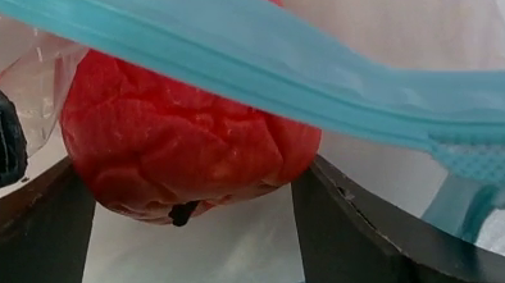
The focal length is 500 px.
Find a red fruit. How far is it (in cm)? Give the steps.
Pixel: (157, 145)
Edge pixels: (61, 116), (273, 190)
Apparent span = sqrt((273 - 61)**2 + (190 - 116)**2) = 225 px
True span ~ 4.9 cm
Depth = focal length * true span / apparent span = 500 * 4.9 / 225 = 10.9 cm
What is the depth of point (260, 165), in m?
0.103
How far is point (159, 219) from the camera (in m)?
0.116
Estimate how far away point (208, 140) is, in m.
0.099
